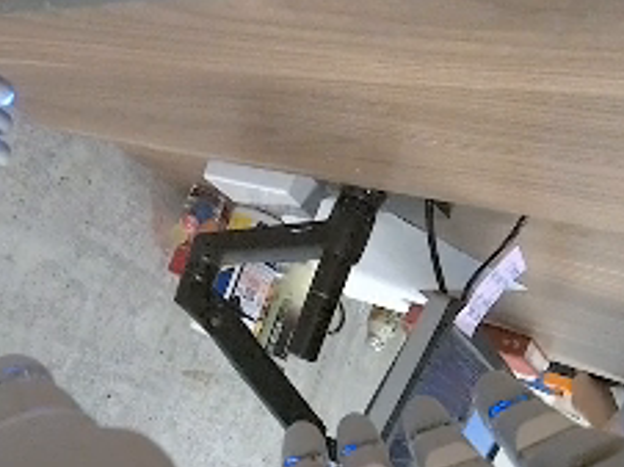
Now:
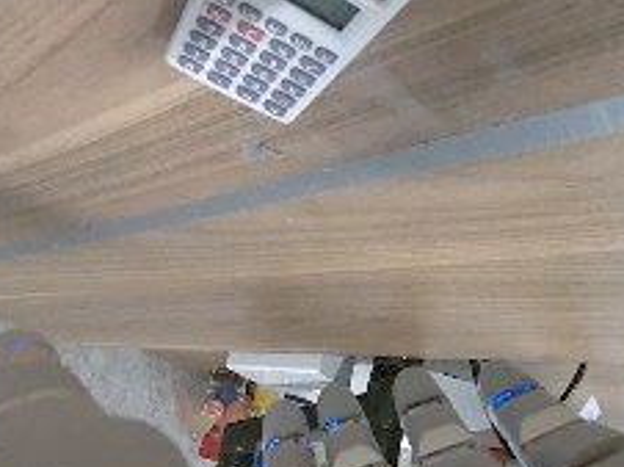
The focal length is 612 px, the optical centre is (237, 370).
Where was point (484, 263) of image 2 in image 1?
[438, 89]
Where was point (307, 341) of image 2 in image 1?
[280, 156]
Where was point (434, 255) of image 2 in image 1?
[396, 73]
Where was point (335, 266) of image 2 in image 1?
[309, 72]
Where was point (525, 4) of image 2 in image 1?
out of view
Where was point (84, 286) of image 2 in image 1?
[73, 58]
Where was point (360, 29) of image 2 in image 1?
out of view
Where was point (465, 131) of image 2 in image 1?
out of view
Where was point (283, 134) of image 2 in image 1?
out of view
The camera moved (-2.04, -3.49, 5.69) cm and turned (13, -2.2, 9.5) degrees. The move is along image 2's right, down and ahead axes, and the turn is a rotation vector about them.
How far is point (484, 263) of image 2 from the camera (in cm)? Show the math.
Same point in image 1: (438, 89)
Lens distortion: small, but non-square pixels can throw off triangulation
Depth by eye: about 33.7 cm
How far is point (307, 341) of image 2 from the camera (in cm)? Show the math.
Same point in image 1: (280, 156)
Lens distortion: small, but non-square pixels can throw off triangulation
Depth by eye: about 56.7 cm
